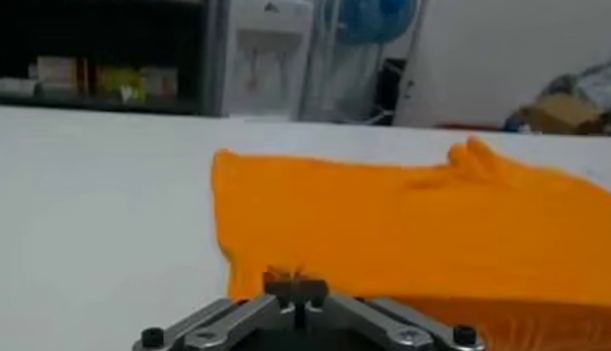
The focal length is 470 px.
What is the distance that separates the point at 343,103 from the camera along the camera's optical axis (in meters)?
2.21

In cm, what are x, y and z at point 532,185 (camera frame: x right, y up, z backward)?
(29.4, -1.3, -63.1)

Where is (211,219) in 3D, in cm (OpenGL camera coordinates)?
(-8.9, -4.2, -44.1)

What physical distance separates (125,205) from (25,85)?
1.46 metres

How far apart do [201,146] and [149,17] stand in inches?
56.14

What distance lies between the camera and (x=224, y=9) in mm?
1616

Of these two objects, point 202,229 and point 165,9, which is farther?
point 165,9

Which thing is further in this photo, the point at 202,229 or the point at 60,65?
the point at 60,65

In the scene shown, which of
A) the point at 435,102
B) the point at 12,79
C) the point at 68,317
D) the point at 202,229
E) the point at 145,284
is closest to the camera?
the point at 68,317

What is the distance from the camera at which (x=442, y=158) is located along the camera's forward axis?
0.68 m

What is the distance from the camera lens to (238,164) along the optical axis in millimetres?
551

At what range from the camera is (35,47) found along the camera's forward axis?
1727mm

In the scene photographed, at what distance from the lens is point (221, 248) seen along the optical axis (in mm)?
400

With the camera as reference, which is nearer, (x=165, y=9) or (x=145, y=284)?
(x=145, y=284)

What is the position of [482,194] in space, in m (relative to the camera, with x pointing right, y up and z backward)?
(0.214, -0.023, -0.587)

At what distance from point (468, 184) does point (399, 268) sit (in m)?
0.24

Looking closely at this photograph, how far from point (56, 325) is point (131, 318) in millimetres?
47

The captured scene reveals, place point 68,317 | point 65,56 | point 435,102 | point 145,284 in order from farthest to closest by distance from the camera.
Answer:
point 435,102 > point 65,56 > point 145,284 > point 68,317

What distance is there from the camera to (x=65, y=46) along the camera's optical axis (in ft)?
5.76

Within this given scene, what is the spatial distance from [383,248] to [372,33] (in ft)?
4.57

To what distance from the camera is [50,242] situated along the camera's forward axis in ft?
1.21

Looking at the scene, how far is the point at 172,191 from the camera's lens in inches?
18.79

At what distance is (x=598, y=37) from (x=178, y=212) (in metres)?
2.65
